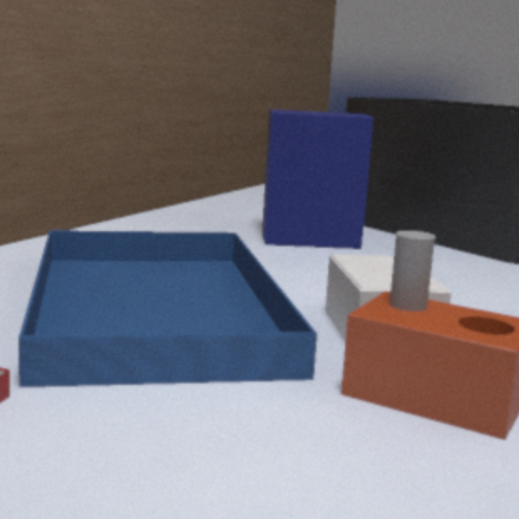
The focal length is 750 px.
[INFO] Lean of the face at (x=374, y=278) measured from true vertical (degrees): 90 degrees
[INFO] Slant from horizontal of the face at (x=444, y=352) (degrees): 90 degrees
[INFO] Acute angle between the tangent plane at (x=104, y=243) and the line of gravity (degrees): 0 degrees
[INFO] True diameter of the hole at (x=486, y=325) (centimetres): 2 centimetres
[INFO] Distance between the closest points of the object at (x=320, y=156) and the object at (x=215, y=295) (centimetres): 6 centimetres
